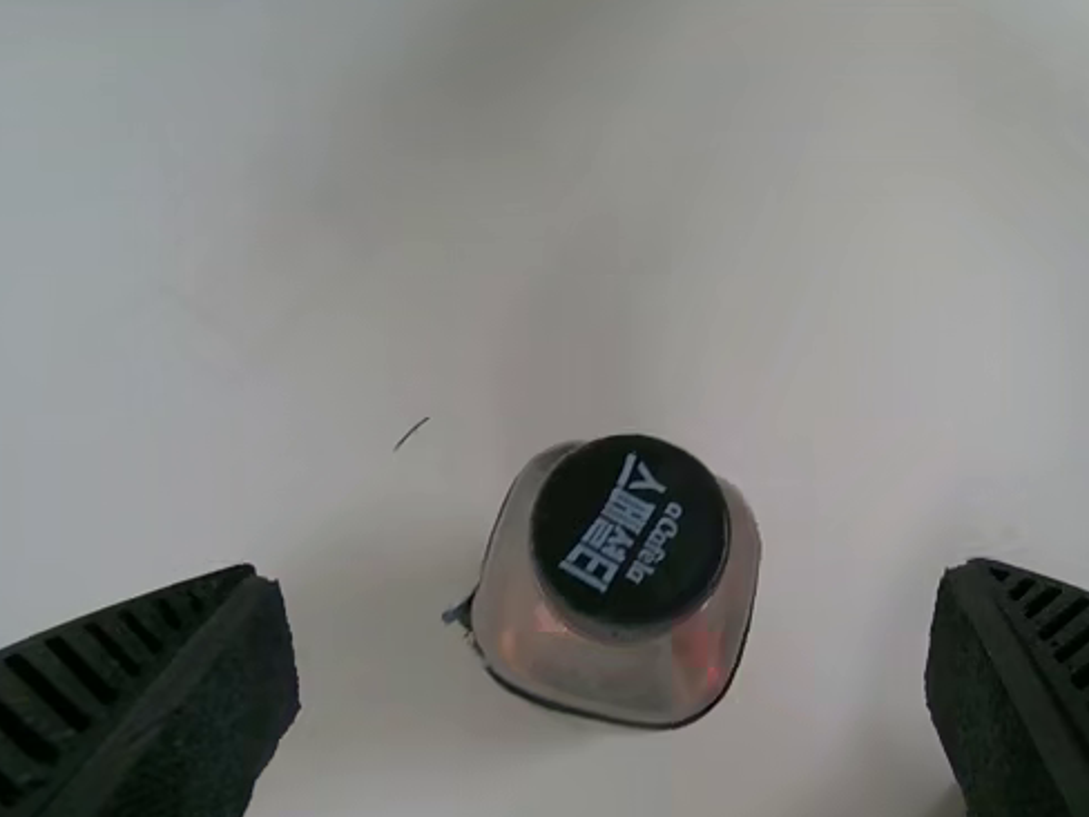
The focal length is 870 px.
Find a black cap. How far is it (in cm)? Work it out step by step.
Location: (630, 512)
Opposite edges: (532, 531), (728, 531)
Size in the image = 728 - 532 = 196 px
Actual size ≈ 3.6 cm
Depth = focal length · actual size / size in the image = 870 · 3.6 / 196 = 16.0 cm
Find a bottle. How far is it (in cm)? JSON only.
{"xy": [605, 612], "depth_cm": 15.8}
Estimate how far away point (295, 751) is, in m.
0.297
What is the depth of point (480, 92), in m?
0.372
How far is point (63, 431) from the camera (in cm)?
31.6
